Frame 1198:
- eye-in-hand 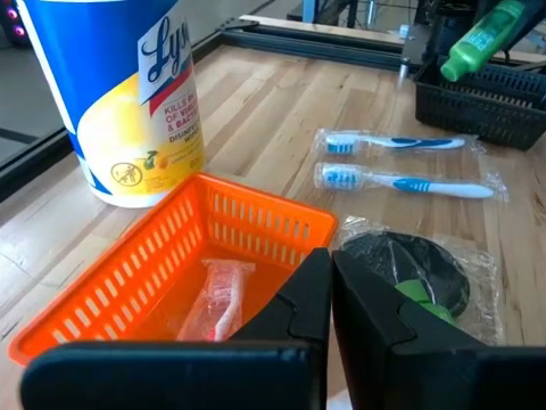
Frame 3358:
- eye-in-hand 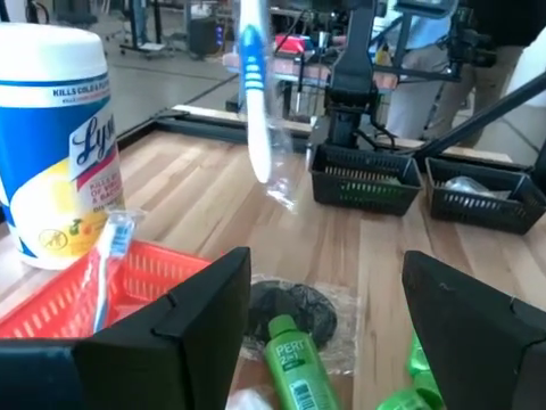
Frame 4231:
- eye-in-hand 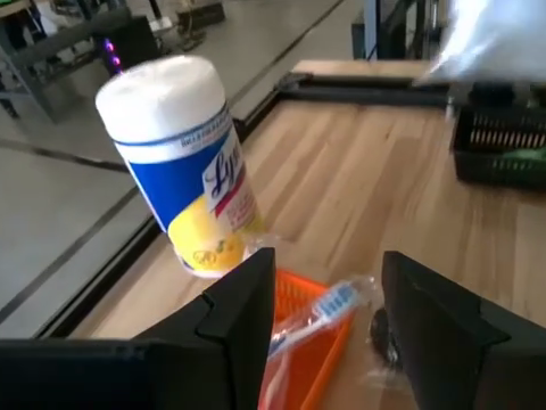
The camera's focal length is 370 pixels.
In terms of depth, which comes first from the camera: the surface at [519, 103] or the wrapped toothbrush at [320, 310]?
wrapped toothbrush at [320, 310]

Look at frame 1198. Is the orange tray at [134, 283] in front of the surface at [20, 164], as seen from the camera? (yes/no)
yes

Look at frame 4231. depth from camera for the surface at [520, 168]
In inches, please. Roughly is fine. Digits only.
15

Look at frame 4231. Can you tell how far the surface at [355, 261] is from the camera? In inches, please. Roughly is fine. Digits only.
16

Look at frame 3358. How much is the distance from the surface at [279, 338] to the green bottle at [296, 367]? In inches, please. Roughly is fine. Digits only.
1

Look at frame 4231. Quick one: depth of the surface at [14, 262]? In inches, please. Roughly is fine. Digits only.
73

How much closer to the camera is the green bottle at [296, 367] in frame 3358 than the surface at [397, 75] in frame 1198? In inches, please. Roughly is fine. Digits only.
11

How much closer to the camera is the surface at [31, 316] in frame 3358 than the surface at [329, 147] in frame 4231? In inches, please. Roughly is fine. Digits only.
12

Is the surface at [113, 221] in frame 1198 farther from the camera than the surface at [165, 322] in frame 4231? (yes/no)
yes

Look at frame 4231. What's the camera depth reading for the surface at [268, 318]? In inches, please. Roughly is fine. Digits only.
4

